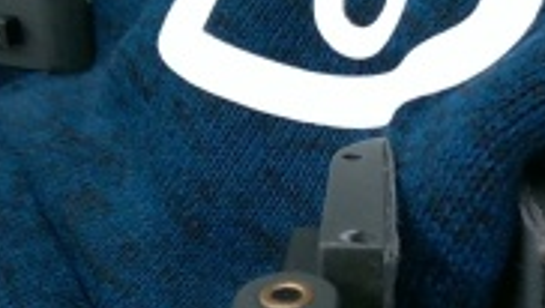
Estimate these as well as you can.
What's the distance from my viewpoint to the spot at (10,76) (centimeters)? A rough figure will do. Use a full sentence. -> From the look of it, the spot at (10,76) is 22 cm from the camera.
What's the depth of the spot at (94,207) in this frame (centimeters)? A rough figure will do. Use a full sentence. -> The spot at (94,207) appears at a camera distance of 17 cm.
Which object has the greater depth, the spot at (423,19) or the spot at (115,73)? Use a full sentence. -> Depth comparison of the spot at (423,19) and the spot at (115,73): the farther is the spot at (115,73).
